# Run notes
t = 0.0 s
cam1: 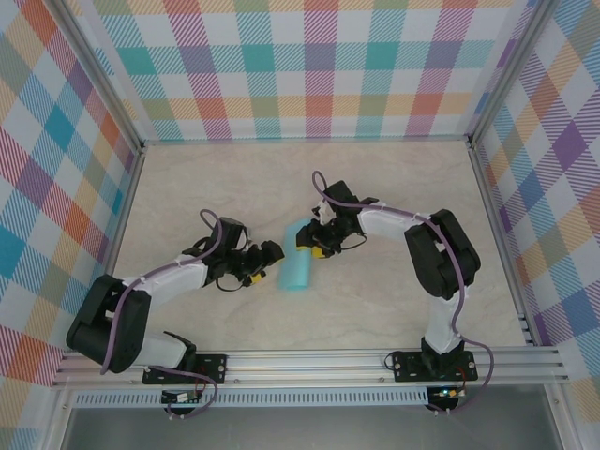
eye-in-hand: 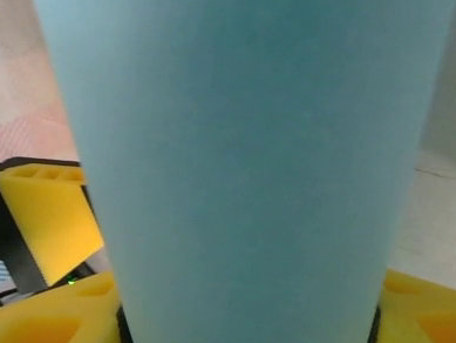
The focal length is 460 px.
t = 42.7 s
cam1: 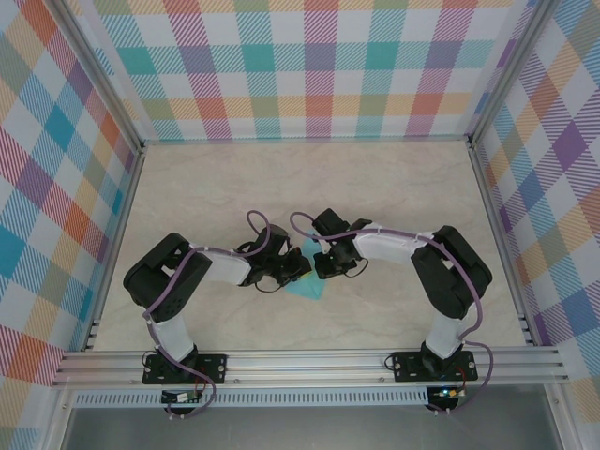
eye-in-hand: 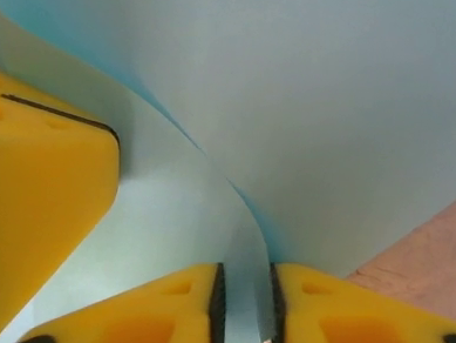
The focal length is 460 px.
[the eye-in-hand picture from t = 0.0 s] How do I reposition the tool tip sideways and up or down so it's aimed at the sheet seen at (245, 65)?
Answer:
1 millimeter left, 58 millimeters up
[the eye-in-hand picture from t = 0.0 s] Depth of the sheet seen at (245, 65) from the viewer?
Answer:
42 millimeters
